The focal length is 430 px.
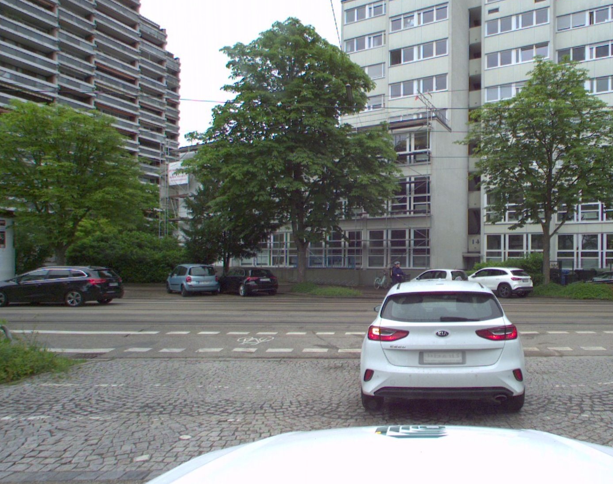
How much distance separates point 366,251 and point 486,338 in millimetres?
28369

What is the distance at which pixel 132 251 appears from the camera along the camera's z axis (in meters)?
31.0

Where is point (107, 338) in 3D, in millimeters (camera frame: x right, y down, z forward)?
(-4234, 2152, 10768)

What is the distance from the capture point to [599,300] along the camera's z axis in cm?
1784

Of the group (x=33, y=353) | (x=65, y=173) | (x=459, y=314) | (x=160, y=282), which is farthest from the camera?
(x=160, y=282)

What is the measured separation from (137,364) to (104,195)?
18840 millimetres

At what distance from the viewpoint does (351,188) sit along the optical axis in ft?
76.7

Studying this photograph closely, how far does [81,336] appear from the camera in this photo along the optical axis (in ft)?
37.3

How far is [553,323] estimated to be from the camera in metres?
10.6

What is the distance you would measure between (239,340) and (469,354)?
673 centimetres

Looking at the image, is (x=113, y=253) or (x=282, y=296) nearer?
(x=282, y=296)

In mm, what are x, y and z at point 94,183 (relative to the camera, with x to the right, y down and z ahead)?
(-10911, -3070, 26649)

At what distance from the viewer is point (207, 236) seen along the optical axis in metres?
28.3

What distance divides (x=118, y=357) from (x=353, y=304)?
9.54 m

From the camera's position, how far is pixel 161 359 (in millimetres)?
8366

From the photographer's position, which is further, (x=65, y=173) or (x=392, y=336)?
(x=65, y=173)

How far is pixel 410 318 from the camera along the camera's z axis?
4276mm

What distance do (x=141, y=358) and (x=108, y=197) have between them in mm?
17563

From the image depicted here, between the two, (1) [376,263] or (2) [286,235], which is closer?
(1) [376,263]

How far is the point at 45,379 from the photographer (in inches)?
281

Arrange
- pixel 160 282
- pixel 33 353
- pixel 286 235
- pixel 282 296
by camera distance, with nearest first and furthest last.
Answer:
pixel 33 353
pixel 282 296
pixel 160 282
pixel 286 235

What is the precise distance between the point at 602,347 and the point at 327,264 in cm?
2719

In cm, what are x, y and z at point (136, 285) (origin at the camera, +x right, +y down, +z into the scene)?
(-627, 170, 1860)
